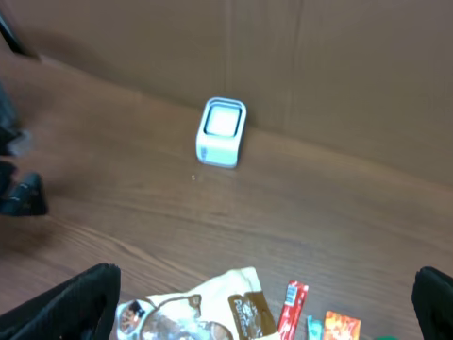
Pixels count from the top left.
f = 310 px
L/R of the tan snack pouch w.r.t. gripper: left
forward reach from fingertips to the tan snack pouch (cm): 26.1
